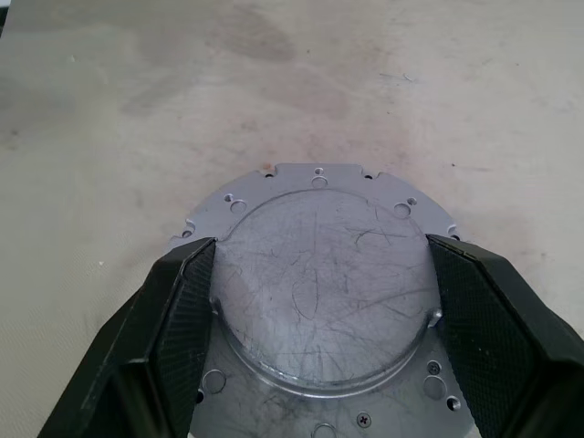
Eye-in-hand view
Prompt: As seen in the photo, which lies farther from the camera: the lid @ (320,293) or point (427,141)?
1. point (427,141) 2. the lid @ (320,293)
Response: 1

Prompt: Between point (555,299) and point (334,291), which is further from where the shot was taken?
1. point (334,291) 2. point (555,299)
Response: 2

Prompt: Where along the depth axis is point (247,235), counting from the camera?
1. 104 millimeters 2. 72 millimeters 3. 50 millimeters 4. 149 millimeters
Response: 1

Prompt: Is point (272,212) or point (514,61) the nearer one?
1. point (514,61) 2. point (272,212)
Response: 2

